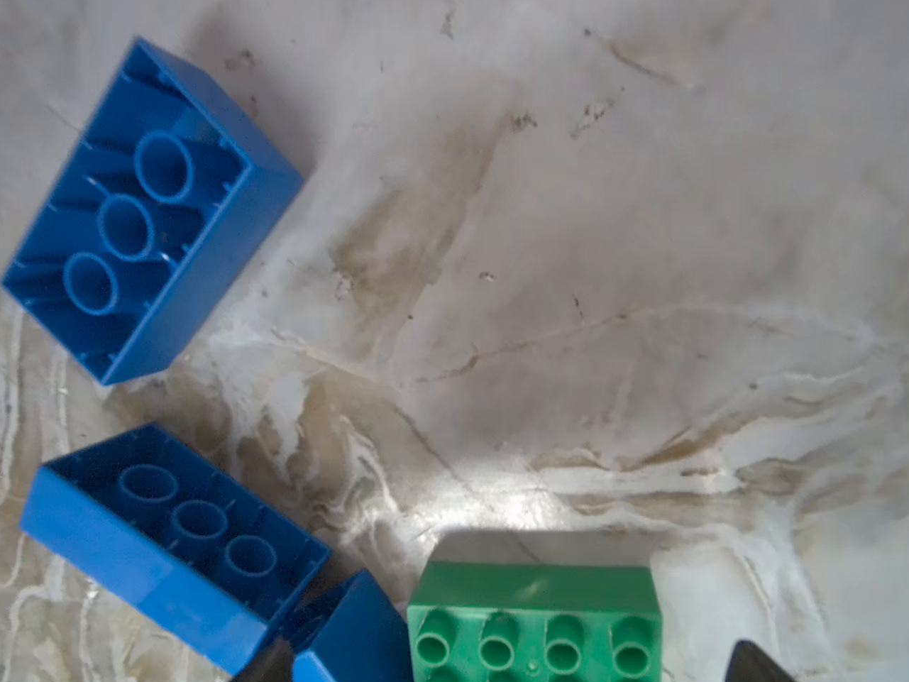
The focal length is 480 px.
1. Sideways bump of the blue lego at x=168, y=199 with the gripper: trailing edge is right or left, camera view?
right
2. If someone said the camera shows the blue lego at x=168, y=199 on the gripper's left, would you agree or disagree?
agree
